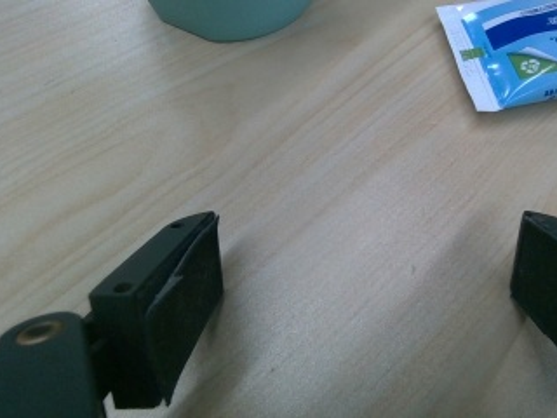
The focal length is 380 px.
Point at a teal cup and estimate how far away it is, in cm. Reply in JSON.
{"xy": [223, 21], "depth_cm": 14.2}
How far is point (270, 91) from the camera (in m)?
0.139
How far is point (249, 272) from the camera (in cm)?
10.7
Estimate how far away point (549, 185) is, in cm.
12.0
